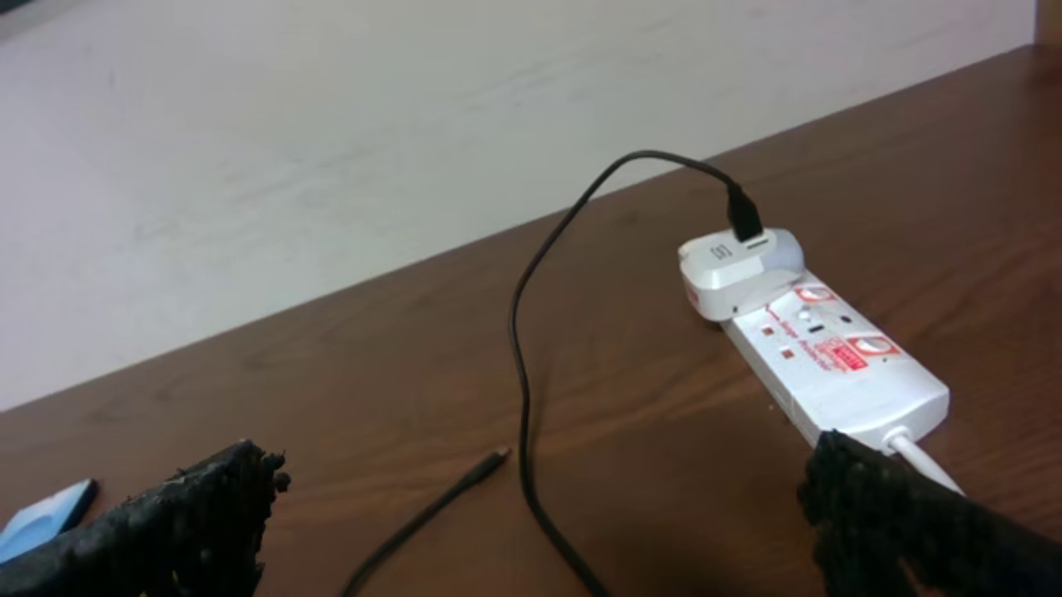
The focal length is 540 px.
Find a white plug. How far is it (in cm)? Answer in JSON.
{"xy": [739, 274], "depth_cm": 33.1}
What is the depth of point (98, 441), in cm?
56.4
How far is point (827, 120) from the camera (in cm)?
56.5
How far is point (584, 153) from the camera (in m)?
0.60
